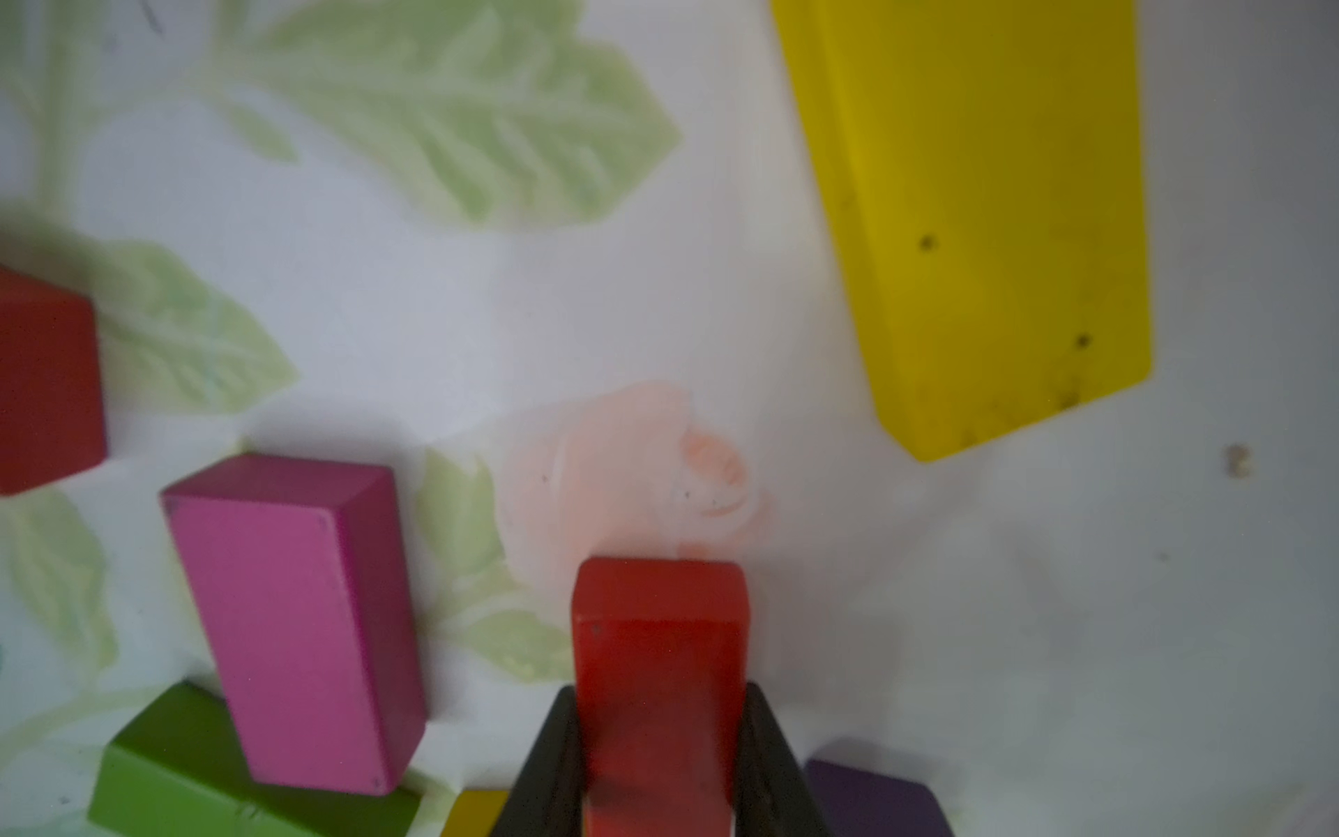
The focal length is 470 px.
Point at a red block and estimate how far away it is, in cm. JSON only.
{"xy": [657, 614], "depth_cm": 7.6}
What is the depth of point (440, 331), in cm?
7.6
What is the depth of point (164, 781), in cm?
9.6
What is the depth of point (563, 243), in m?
0.071
